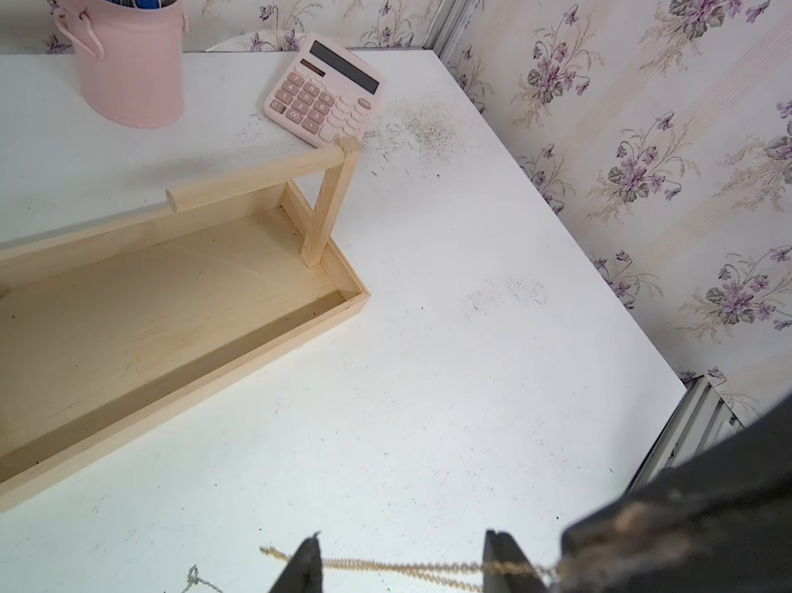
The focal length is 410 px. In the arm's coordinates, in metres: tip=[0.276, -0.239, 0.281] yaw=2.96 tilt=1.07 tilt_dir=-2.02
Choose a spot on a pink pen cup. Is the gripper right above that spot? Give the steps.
Pink pen cup: at (127, 41)
Spot straight below the gripper: (251, 577)
Error right in the image ~ -0.185 m
Error up in the image ~ 0.369 m
Image right, in the arm's axes = (cos(yaw), sin(yaw)) = (cos(2.96), sin(2.96)) = (-0.984, 0.181)
Image up, in the arm's axes = (-sin(yaw), cos(yaw)) = (-0.181, -0.984)
Move = error right * image right + error up * image up = -0.185 * (-0.984, 0.181) + 0.369 * (-0.181, -0.984) = (0.115, -0.397) m
Goal = tip + move = (0.276, -0.239) + (0.115, -0.397) = (0.391, -0.636) m
Length of the move = sqrt(0.115**2 + (-0.397)**2) = 0.413 m
Lined up (within 0.02 m)? 0.413 >= 0.02, so no
